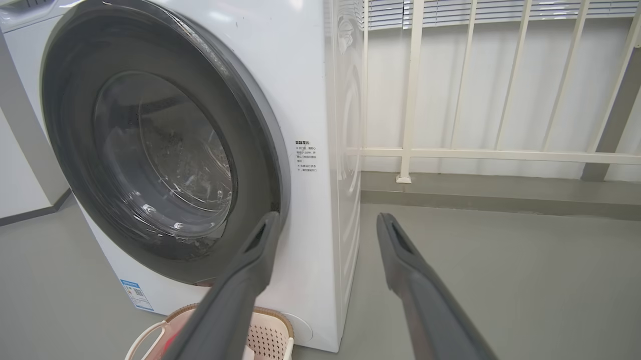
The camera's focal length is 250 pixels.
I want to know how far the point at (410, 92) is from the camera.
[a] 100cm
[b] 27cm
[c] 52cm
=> [a]
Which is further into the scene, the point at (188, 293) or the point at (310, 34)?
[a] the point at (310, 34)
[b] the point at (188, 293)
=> [b]
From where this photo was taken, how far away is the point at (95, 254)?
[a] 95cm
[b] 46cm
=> [a]
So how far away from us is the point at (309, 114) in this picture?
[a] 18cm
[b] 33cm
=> [b]
